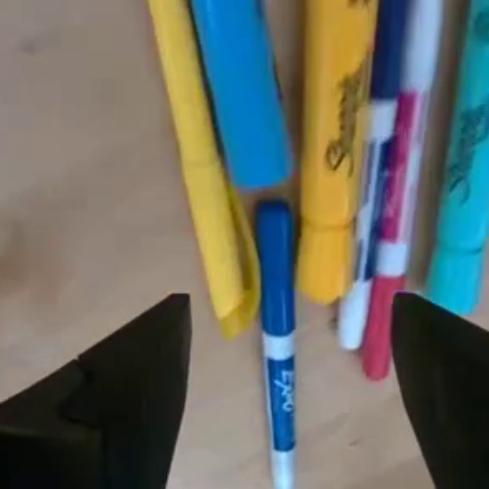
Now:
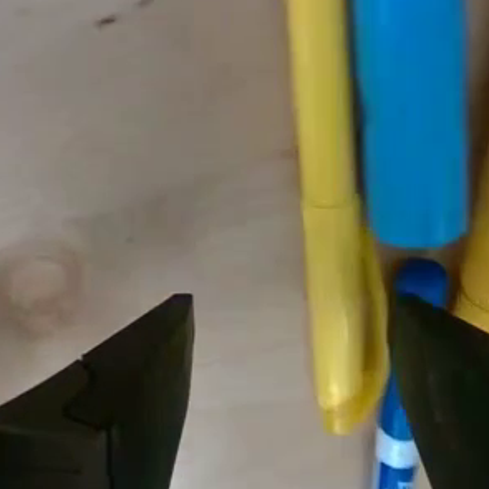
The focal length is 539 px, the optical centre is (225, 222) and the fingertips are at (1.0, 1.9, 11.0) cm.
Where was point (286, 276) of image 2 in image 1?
[180, 223]
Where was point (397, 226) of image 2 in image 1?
[248, 173]
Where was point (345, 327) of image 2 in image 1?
[227, 256]
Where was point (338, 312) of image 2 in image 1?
[220, 244]
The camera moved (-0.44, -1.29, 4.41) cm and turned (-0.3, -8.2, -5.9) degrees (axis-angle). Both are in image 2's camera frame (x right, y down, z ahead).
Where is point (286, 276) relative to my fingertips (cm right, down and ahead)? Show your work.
In image 1: (180, 223)
Lens distortion: small
Without the rotation = (180, 223) rotated by (0.3, 8.2, 5.9) degrees = (257, 220)
Disparity in y = 220 - 276 = -56 px
Pixels from centre = 220 - 222 = -2 px
Depth = (focal length * move down - pixels from centre * move ahead) / disparity = (539 * (-1.29) - (-2) * 4.41) / (-56) = (-695.31 - (-8.82)) / (-56) = -686.49 / (-56) = 12.3 cm
Right of the camera = (x - centre x) * depth / focal length = (286 - 225) * 12.3 / 539 = 1.4 cm
Down from the camera = (y - centre y) * depth / focal length = (276 - 222) * 12.3 / 539 = 1.2 cm
From the fingertips = (right, down, depth) - fingertips = (1.4, 1.2, 12.3) - (1.0, 1.9, 11.0) = (0.4, -0.7, 1.3) cm
Would closing now pinch that exact spot? maybe
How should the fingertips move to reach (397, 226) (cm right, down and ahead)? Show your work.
In image 1: (248, 173)
Lens distortion: small
Without the rotation = (248, 173) rotated by (0.3, 8.2, 5.9) degrees = (331, 176)
Disparity in x = 331 - 397 = -66 px
Pixels from centre = 331 - 225 = 106 px
Depth = (focal length * move right - pixels from centre * move ahead) / disparity = (539 * (-0.44) - 106 * 4.41) / (-66) = (-237.16 - 467.46) / (-66) = -704.62 / (-66) = 10.7 cm
Right of the camera = (x - centre x) * depth / focal length = (397 - 225) * 10.7 / 539 = 3.4 cm
Down from the camera = (y - centre y) * depth / focal length = (226 - 222) * 10.7 / 539 = 0.1 cm
From the fingertips = (right, down, depth) - fingertips = (3.4, 0.1, 10.7) - (1.0, 1.9, 11.0) = (2.4, -1.8, -0.3) cm
Would closing now pinch that exact spot? maybe
